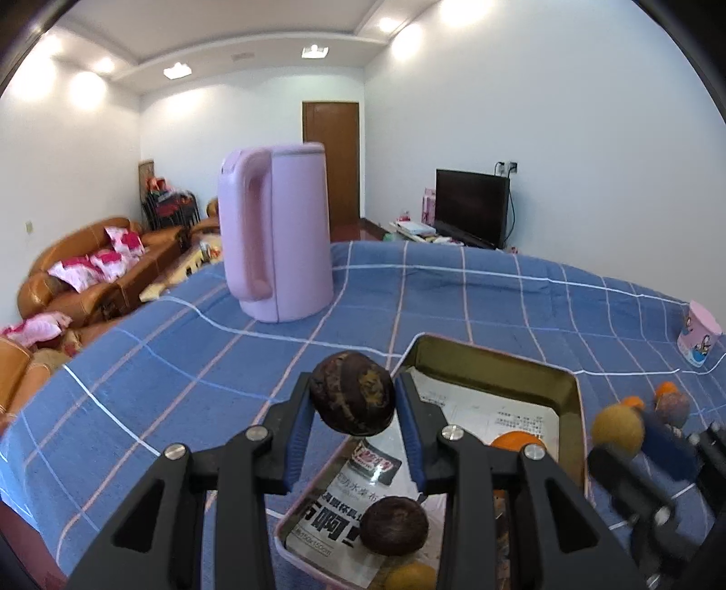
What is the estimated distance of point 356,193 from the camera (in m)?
4.125

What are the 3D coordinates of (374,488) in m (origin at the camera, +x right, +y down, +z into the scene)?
(0.012, 0.113, 0.151)

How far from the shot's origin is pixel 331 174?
3876 millimetres

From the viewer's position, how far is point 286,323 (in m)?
0.336

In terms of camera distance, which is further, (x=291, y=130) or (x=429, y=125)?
(x=291, y=130)

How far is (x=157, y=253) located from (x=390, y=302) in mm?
2673

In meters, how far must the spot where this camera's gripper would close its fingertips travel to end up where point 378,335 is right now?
0.181

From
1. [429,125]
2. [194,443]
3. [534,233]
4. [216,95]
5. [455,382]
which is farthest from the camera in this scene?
[216,95]

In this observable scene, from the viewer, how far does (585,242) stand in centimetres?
98.8

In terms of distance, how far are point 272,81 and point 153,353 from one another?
4477 millimetres

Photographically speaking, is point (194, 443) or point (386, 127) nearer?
point (194, 443)

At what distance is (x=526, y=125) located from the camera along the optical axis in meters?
1.123

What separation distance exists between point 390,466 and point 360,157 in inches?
175.55

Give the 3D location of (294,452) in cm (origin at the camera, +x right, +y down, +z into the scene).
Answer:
(-1.9, 4.4, 7.6)

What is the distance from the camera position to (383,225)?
11.878 feet

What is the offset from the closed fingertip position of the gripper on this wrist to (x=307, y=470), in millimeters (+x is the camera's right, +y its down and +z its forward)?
(-32, 74, 34)

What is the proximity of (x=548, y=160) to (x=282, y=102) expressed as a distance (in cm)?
371.8

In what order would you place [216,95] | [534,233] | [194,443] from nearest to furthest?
[194,443], [534,233], [216,95]

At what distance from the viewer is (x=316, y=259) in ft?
1.112

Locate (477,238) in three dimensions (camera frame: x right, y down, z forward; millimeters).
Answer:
(795, -469, 1644)

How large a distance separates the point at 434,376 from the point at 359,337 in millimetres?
96

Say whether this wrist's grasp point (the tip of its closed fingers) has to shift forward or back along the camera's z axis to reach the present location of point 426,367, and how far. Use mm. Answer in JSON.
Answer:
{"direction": "forward", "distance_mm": 118}

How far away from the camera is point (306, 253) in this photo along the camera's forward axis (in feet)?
1.061

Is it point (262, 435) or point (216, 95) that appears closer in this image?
point (262, 435)

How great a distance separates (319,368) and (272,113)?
4.390m

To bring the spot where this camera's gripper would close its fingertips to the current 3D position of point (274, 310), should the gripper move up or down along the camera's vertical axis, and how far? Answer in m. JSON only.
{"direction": "up", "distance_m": 0.034}

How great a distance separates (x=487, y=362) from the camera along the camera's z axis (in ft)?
0.705
